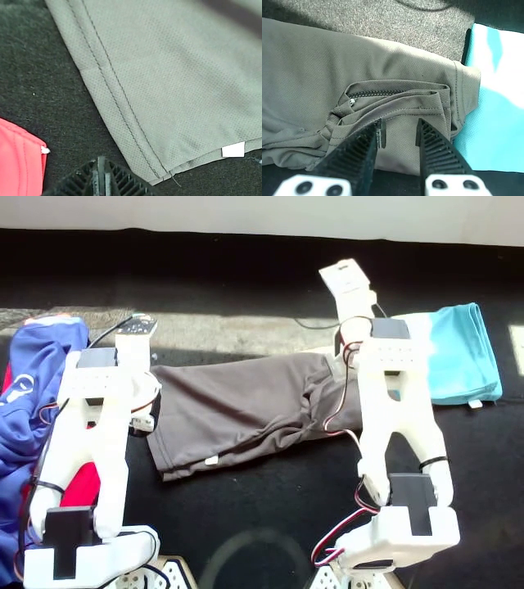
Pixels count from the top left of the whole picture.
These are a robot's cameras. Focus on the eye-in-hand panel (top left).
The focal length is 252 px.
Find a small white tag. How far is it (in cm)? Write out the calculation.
Position in the image: (233, 150)
Edge pixels: (221, 149), (244, 149)
Apparent size = 244 - 221 = 23 px
Actual size ≈ 1.6 cm
Distance = focal length × actual size / apparent size = 252 × 1.6 / 23 = 17.5 cm
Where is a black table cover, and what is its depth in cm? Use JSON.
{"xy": [21, 84], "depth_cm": 14.4}
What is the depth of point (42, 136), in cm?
16.2
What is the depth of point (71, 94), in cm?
14.9
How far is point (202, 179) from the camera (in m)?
0.187
